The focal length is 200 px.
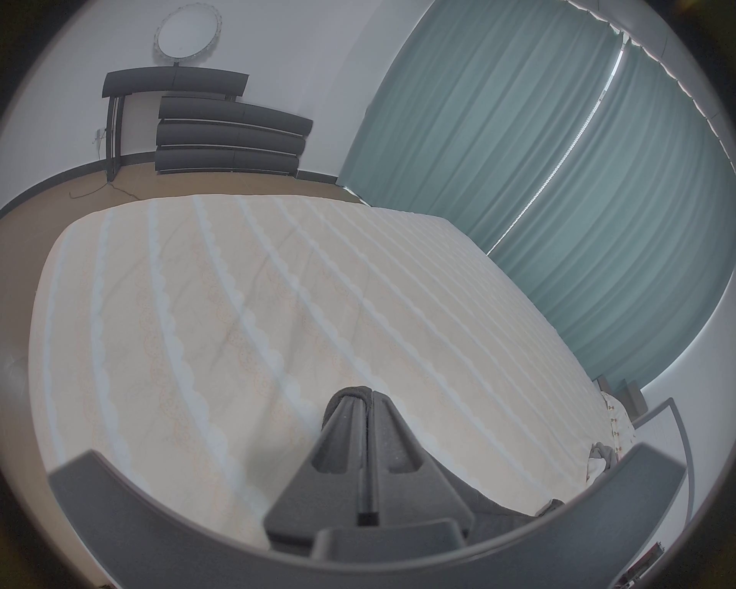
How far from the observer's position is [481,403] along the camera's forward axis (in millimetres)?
246

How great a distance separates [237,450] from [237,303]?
0.14 meters

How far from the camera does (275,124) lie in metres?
1.18

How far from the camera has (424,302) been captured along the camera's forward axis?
35.6cm

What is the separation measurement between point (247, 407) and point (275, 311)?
0.10 m

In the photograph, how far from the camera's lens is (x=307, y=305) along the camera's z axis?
23.4 centimetres

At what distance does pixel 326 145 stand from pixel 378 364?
203.8cm

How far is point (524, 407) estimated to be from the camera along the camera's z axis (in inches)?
11.14

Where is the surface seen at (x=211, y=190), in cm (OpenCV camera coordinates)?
(-100.1, -66.9, 98.9)

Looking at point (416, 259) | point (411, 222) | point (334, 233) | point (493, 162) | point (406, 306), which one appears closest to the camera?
point (406, 306)

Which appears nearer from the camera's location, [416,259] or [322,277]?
[322,277]

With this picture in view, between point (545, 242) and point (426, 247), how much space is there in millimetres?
1050

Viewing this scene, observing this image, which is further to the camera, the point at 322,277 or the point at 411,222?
the point at 411,222

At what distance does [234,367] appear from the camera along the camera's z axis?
149mm

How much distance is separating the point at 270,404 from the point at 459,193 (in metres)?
1.58

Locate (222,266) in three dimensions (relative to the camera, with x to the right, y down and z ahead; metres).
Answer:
(-0.177, -0.033, 0.210)

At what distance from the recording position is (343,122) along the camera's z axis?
57.57 inches

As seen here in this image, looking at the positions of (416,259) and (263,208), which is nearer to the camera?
(263,208)

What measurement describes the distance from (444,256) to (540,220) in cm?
99.0

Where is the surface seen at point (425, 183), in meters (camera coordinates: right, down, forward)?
(0.462, -0.870, 1.409)

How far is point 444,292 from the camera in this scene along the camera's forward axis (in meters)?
0.42

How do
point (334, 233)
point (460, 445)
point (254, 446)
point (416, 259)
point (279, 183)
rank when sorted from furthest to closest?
point (279, 183)
point (416, 259)
point (334, 233)
point (460, 445)
point (254, 446)

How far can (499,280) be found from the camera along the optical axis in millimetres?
767
